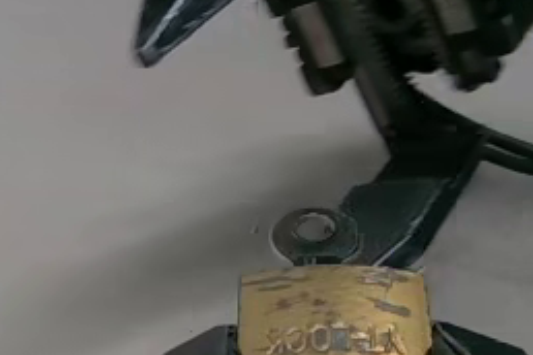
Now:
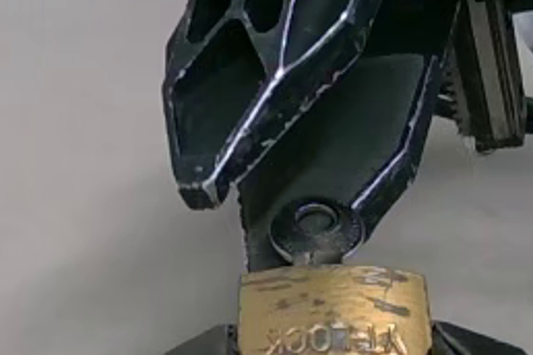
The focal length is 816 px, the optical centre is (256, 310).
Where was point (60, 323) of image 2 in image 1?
[96, 271]
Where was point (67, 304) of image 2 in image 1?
[104, 257]
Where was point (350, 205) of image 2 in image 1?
moved
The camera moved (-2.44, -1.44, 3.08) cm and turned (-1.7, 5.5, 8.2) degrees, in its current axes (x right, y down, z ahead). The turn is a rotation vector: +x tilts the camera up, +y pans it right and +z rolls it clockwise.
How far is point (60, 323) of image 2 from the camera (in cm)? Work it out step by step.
Same point in image 1: (96, 271)
Lens distortion: small
With the camera's turn undone = (96, 271) rotated by (1.7, -5.5, -8.2) degrees = (7, 275)
Parallax in x = 7 - 60 = -53 px
Pixels from centre = 7 - 256 = -249 px
Depth = (focal length × move right - pixels from centre × move ahead) / parallax = (816 × (-2.44) - (-249) × 3.08) / (-53) = (-1991.04 - (-766.92)) / (-53) = -1224.12 / (-53) = 23.1 cm
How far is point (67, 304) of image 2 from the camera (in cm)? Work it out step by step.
Same point in image 1: (104, 257)
Lens distortion: small
With the camera's turn undone = (104, 257) rotated by (1.7, -5.5, -8.2) degrees = (13, 260)
Parallax in x = 13 - 67 = -54 px
Pixels from centre = 13 - 256 = -243 px
Depth = (focal length × move right - pixels from centre × move ahead) / parallax = (816 × (-2.44) - (-243) × 3.08) / (-54) = (-1991.04 - (-748.44)) / (-54) = -1242.6 / (-54) = 23.0 cm
